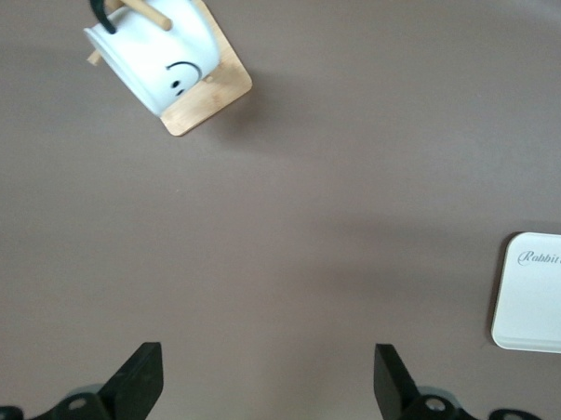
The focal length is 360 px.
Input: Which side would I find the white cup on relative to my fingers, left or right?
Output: left
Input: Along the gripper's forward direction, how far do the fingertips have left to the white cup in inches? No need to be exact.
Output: roughly 7 in
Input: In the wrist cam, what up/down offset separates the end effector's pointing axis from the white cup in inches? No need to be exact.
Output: up 8 in
